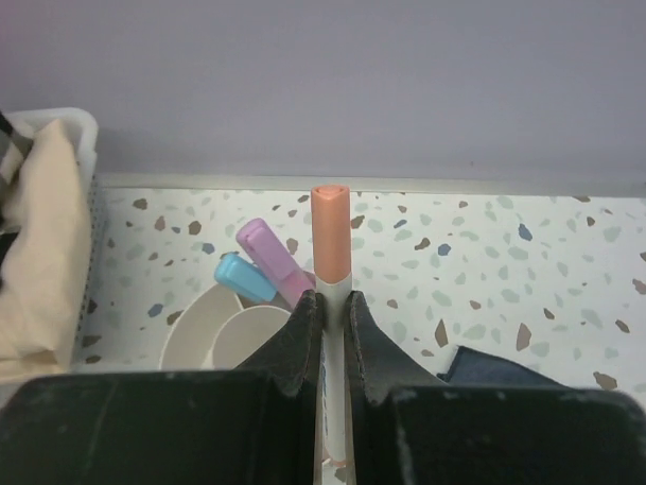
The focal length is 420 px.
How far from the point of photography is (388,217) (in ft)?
1.488

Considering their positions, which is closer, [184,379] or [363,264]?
[184,379]

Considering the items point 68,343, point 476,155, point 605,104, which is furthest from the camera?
point 476,155

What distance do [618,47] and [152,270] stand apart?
480mm

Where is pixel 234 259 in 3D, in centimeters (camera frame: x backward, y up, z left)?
(-30.0, -1.2, 6.3)

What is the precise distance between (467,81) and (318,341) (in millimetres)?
361

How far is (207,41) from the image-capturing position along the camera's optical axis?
373 mm

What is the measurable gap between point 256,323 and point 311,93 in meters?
0.242

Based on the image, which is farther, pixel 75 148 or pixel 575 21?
pixel 75 148

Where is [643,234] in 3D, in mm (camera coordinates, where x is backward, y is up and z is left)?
(-421, 9, -336)

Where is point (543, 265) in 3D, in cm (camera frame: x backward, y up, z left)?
(-41.0, -2.3, -22.2)

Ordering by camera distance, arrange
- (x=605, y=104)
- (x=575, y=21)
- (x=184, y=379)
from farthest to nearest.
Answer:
1. (x=605, y=104)
2. (x=575, y=21)
3. (x=184, y=379)

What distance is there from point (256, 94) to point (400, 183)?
0.187 metres

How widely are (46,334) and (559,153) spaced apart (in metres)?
0.500

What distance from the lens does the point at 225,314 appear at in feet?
1.040

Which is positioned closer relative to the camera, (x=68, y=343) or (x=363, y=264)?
(x=68, y=343)

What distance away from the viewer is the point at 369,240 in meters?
0.439

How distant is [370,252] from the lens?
16.98 inches

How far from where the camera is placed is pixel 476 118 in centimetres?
42.1

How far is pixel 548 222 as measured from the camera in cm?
43.7

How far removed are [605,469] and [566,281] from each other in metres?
0.431

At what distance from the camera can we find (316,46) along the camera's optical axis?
1.209ft

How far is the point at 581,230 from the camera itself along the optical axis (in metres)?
0.429
